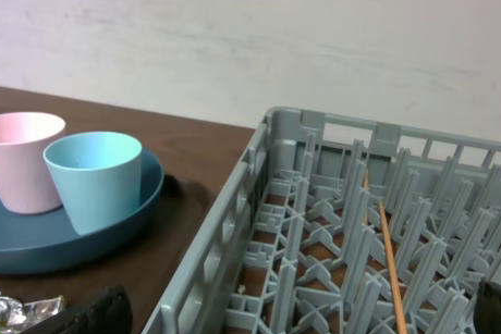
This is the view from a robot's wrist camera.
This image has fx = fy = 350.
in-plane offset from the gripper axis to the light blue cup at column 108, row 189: 6.2 inches left and 2.1 inches down
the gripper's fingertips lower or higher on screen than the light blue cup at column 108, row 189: lower
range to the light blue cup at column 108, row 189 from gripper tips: 10.0 inches
